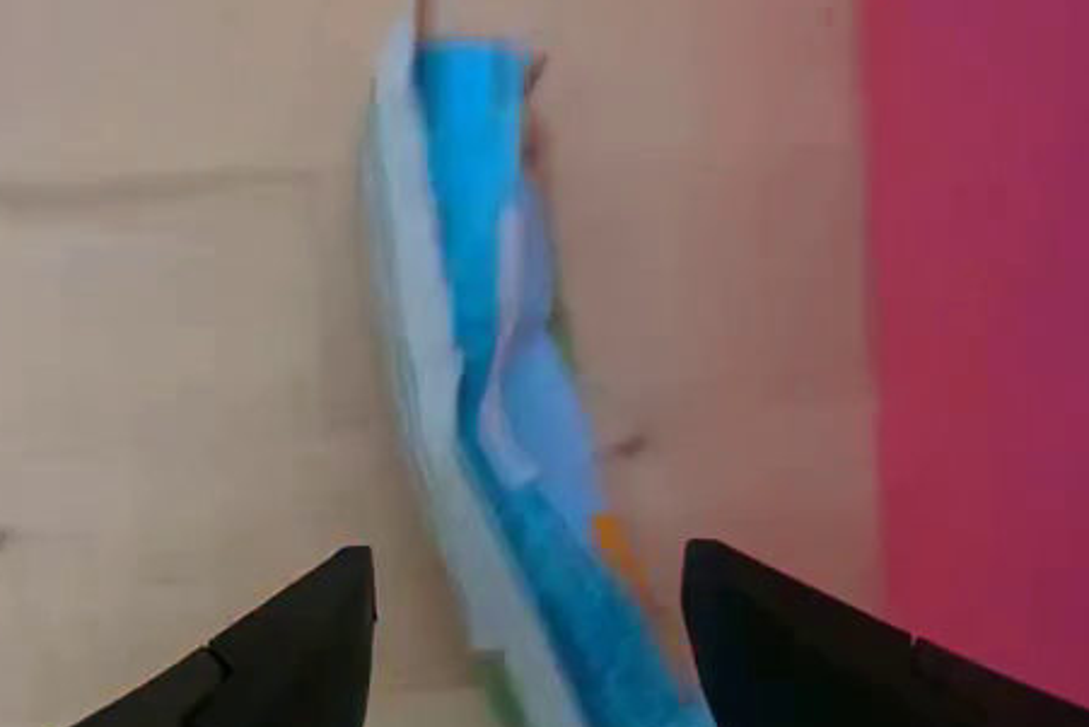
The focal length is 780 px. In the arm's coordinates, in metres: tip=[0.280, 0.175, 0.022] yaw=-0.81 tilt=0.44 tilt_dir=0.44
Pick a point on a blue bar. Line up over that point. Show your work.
Blue bar: at (508, 474)
Going straight down, the gripper lands at: (523, 565)
Gap right in the picture ≈ -0.002 m
Gap up in the picture ≈ 0.013 m
Picture right, in the arm's axes = (cos(yaw), sin(yaw)) = (cos(-0.81), sin(-0.81)) = (0.689, -0.724)
Picture up, in the arm's axes = (-sin(yaw), cos(yaw)) = (0.724, 0.689)
Move = gap right · picture right + gap up · picture up = -0.002 · (0.689, -0.724) + 0.013 · (0.724, 0.689) = (0.008, 0.010) m
New position = tip + move = (0.280, 0.175) + (0.008, 0.010) = (0.288, 0.185) m
Distance to move = √(0.008² + 0.010²) = 0.013 m
Lined up before the move (within 0.02 m)? 0.013 < 0.02, so yes
